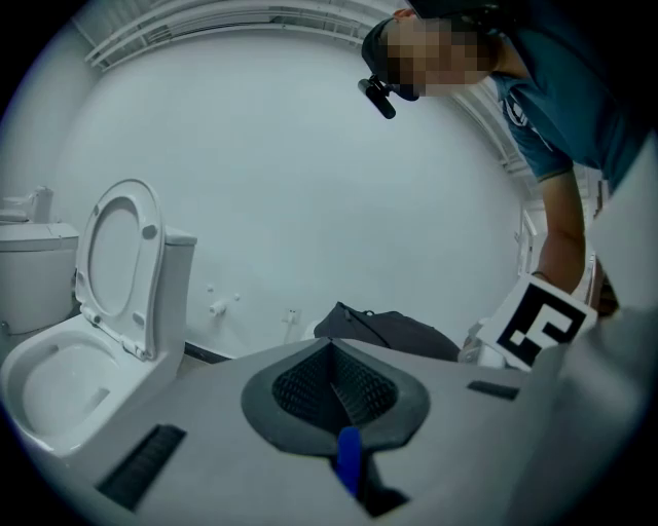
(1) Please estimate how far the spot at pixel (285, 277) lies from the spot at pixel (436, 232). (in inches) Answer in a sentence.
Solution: It's about 37.8 inches.
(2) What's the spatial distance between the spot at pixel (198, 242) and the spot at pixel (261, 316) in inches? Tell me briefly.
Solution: Approximately 19.2 inches.
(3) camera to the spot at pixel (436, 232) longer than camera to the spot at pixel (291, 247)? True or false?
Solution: True.
